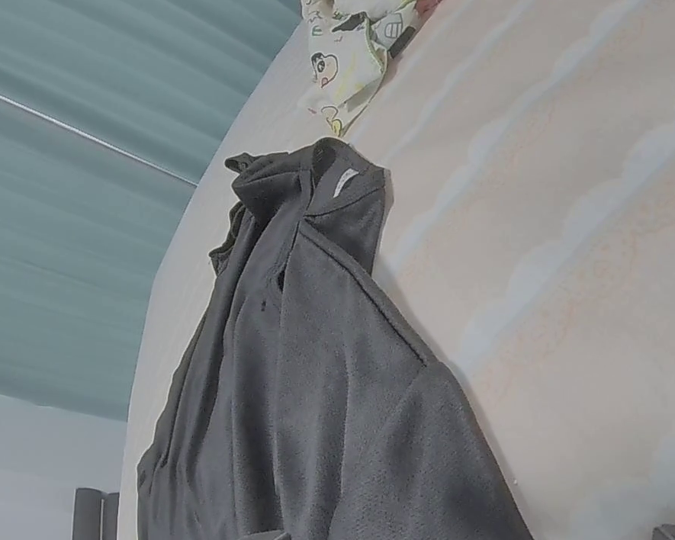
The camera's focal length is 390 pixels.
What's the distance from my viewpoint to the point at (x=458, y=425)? 4.7 inches
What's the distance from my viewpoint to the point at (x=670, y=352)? 3.0 inches
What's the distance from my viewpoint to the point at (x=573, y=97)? 5.6 inches
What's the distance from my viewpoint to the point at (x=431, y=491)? 4.6 inches
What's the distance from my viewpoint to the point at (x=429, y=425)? 5.1 inches
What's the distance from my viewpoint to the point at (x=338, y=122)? 13.5 inches
